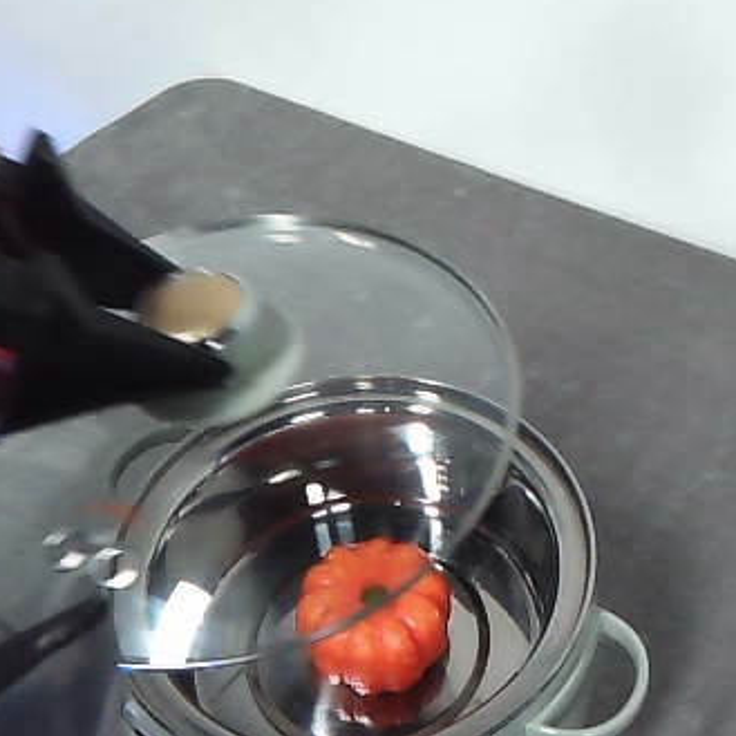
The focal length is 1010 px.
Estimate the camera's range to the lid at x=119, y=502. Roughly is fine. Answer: 522 millimeters
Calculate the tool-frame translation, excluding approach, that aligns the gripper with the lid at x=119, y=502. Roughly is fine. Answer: left: 181 millimeters, then down: 151 millimeters
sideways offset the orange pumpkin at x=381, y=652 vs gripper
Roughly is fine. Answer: left: 45 millimeters
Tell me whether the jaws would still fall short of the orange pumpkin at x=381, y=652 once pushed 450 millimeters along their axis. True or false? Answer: false
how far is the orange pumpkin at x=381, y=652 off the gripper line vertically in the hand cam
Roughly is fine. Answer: down: 217 millimeters
